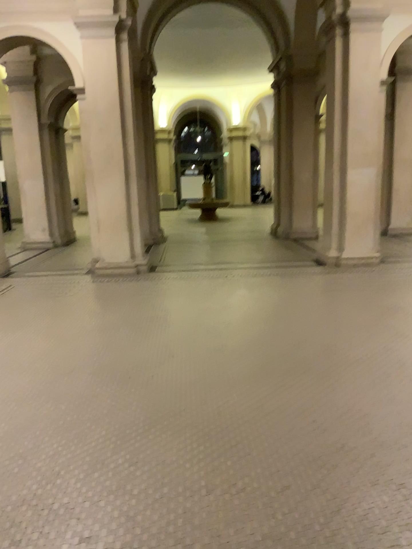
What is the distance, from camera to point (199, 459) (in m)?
2.63

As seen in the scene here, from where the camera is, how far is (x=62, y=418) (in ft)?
10.3

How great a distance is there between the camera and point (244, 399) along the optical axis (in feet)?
11.0

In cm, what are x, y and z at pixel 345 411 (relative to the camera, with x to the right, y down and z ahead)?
(97, 99, 313)

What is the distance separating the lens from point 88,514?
2219mm

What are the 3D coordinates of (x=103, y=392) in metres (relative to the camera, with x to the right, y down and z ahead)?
(-0.79, 0.96, 3.53)

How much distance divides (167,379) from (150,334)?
3.61 feet

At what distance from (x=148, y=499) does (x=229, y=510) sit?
1.37ft

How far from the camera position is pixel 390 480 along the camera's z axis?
2.41m

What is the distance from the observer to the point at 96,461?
8.67 feet

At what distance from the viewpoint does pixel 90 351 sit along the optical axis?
437 cm

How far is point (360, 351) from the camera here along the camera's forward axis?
4.21 meters

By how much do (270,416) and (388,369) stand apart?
1.32m

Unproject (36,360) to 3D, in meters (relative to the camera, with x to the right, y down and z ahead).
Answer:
(-1.56, 0.85, 4.21)

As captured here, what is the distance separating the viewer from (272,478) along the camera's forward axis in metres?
2.44

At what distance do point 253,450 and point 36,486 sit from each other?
4.00 ft
